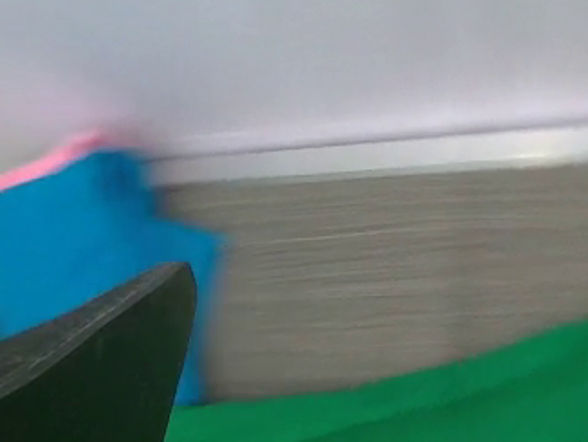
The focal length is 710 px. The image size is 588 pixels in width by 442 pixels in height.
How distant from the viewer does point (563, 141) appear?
1.359 feet

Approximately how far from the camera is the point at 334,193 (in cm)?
45.9

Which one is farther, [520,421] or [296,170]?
[296,170]

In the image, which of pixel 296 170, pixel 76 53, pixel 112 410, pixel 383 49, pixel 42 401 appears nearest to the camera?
pixel 42 401

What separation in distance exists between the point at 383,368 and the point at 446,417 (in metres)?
0.047

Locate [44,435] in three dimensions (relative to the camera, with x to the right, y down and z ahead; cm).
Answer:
(-3.1, 2.7, 9.6)

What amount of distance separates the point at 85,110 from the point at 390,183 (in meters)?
0.208

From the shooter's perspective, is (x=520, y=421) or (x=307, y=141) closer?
(x=520, y=421)

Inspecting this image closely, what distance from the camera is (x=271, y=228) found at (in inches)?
18.31

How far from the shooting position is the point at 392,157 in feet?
1.493

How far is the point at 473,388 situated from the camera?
367mm

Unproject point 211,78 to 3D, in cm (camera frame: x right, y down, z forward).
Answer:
(-4.8, -8.7, 43.9)

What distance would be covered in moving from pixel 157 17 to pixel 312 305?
0.186 metres

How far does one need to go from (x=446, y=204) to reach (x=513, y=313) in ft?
0.264

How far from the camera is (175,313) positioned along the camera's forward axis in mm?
146

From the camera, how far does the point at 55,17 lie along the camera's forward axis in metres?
0.405

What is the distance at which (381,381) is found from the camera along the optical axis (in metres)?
0.388

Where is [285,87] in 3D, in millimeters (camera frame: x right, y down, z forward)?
(-4, -82, 437)

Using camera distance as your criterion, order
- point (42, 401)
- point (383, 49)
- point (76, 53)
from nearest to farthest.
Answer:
point (42, 401) → point (383, 49) → point (76, 53)

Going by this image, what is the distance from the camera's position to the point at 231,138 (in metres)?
0.497

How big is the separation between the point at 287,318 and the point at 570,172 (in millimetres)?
191

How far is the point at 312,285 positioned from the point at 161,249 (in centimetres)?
9.8

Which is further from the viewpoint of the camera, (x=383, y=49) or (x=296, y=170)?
(x=296, y=170)
